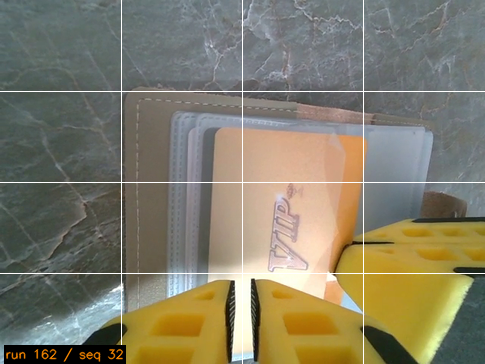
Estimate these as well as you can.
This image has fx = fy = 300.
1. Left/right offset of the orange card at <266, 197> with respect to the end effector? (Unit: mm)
Right 8mm.
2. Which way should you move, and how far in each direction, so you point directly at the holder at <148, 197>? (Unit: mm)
Left 31mm and up 26mm.
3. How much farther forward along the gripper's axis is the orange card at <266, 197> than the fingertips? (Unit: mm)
Roughly 17mm.
